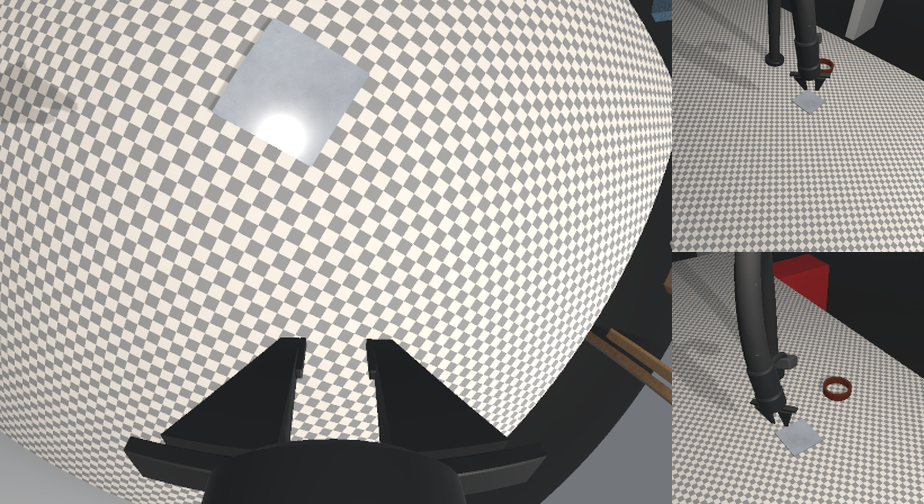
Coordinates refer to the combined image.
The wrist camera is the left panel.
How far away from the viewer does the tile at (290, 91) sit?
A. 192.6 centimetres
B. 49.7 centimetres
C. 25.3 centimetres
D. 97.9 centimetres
C. 25.3 centimetres
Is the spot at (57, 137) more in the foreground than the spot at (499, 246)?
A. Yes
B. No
A. Yes
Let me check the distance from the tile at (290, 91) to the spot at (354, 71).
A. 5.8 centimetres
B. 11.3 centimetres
A. 5.8 centimetres
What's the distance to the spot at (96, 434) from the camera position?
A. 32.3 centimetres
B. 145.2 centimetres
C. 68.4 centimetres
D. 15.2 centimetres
A. 32.3 centimetres
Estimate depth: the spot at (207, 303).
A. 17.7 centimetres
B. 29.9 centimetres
B. 29.9 centimetres
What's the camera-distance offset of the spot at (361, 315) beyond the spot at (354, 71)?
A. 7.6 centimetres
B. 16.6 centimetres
A. 7.6 centimetres
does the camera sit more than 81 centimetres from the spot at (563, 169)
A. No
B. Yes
A. No
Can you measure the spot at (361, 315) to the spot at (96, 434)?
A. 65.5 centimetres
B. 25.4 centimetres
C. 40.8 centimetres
C. 40.8 centimetres
